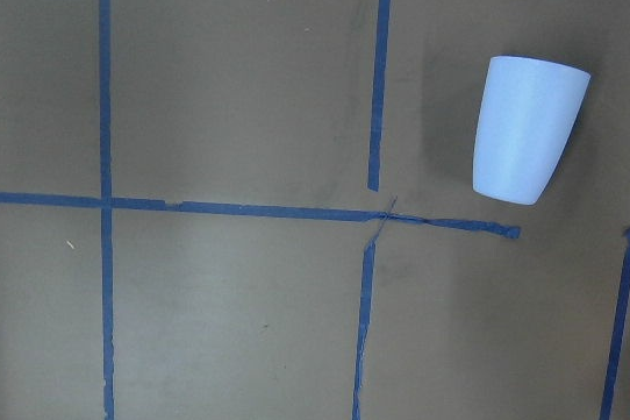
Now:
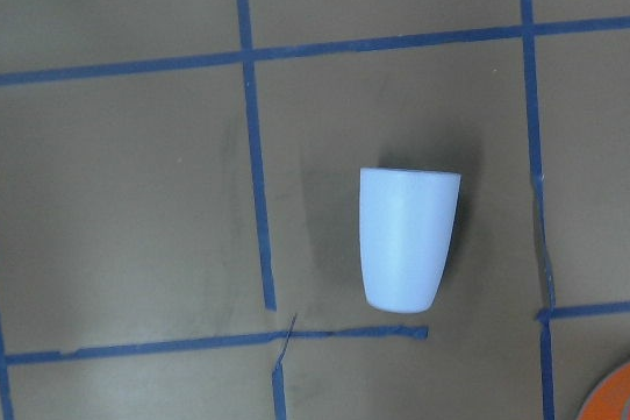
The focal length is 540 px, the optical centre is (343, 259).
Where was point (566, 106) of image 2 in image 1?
out of view
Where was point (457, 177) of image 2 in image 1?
[587, 76]
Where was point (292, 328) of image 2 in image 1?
[390, 211]
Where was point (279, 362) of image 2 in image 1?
[373, 241]
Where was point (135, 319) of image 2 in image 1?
[241, 180]
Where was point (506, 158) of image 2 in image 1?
[625, 73]
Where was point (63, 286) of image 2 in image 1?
[176, 138]
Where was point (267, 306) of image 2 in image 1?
[370, 186]
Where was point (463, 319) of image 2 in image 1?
[554, 225]
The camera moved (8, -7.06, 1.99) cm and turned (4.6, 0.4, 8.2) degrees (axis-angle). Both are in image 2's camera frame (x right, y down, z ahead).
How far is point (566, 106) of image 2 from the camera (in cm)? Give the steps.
Match in image 1: out of view, so can't triangulate
Estimated depth ≈ 45.8 cm
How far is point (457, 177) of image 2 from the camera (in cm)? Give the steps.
Match in image 1: (587, 76)
Lens distortion: small
With the camera's turn undone = (587, 76) rotated by (-4.6, -0.4, -8.2) degrees = (552, 92)
Parallax in x = 552 − 457 = 95 px
Pixels from centre = 552 − 343 = 209 px
Depth = (focal length × move right − pixels from centre × move ahead) ÷ parallax = (540 × 8 − 209 × 1.99) ÷ 95 = (4320 − 415.91) ÷ 95 = 3904.09 ÷ 95 = 41.1 cm
